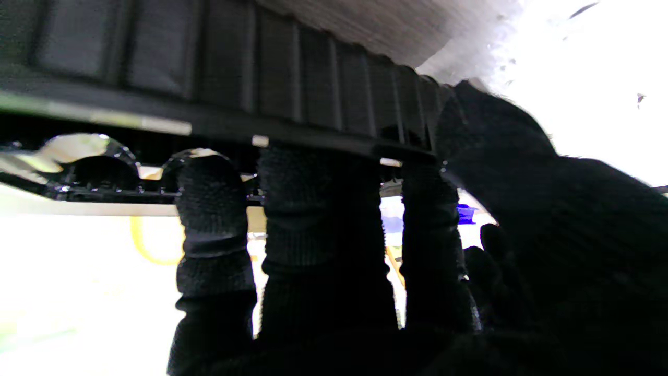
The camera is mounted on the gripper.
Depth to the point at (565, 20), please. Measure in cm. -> 9.6
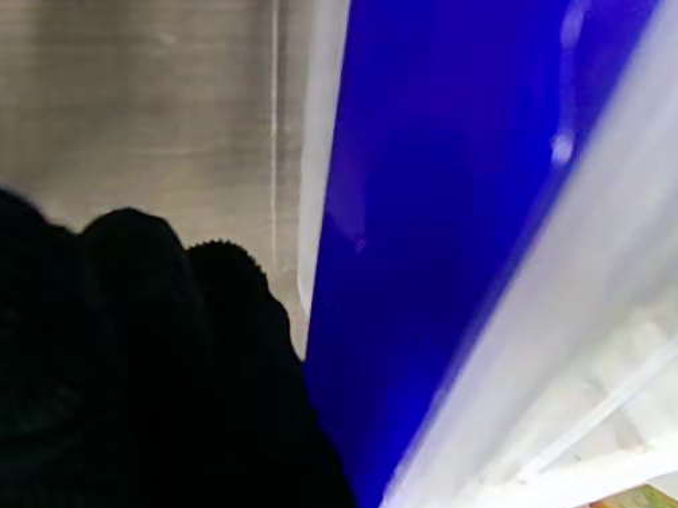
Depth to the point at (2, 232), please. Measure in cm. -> 6.4
